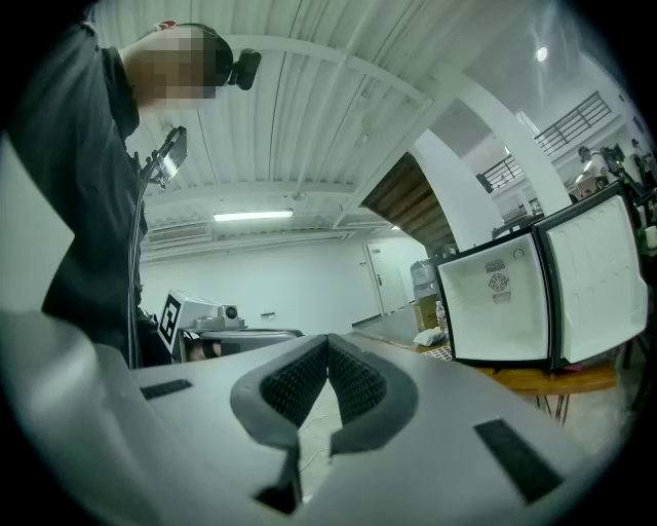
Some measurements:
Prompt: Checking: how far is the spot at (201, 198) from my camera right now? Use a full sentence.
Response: The distance from the camera to the spot at (201, 198) is 171 cm.

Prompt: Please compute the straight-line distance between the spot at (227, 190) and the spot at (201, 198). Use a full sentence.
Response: The direct distance between the spot at (227, 190) and the spot at (201, 198) works out to 38 cm.

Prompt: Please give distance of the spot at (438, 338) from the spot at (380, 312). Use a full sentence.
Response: The direct distance between the spot at (438, 338) and the spot at (380, 312) works out to 337 cm.

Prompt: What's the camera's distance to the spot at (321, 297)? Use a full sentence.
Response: Measured from the camera, the spot at (321, 297) is 359 cm away.

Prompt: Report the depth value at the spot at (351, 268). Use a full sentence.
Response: From where the picture was taken, the spot at (351, 268) is about 408 cm away.

